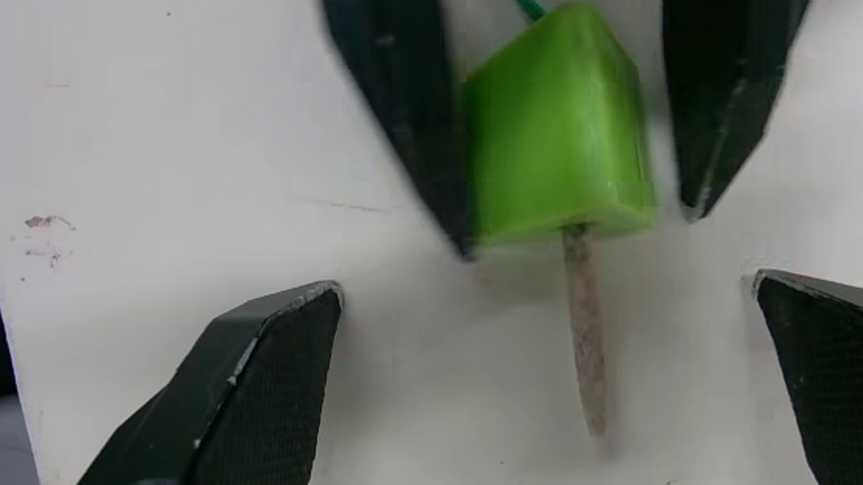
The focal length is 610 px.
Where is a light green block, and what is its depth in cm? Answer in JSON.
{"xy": [555, 108], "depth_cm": 8.5}
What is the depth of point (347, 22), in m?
0.07
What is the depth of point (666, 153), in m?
0.10
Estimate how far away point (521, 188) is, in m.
0.09
